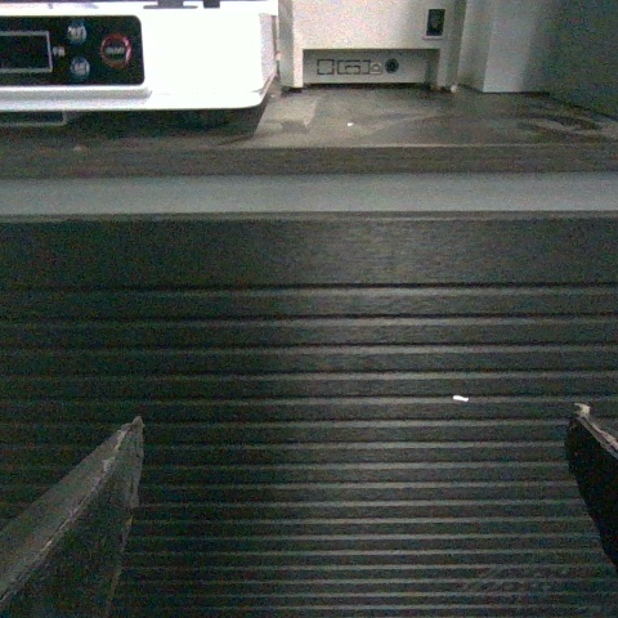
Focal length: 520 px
Along the approach direction, how far is the scale @ 201,58 past the fingertips? A rough figure will do.
=> 253 millimetres along the approach axis.
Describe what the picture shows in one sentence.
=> A gripper's two dark fingers are held over a dark, horizontally ridged surface, with a white device with a control panel and a pale machine with ports standing on a ledge beyond it.
In gripper terms, how much left/right and up/down until the tool tip points at the scale @ 201,58? A rough figure will do.
=> 71 millimetres to the left and 52 millimetres up should do it.
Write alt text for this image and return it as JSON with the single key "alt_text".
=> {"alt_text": "Dark ridged surface seen between two gripper fingers, with pale electronic devices on a ledge at the top."}
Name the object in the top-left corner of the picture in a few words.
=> White scale with a black control panel
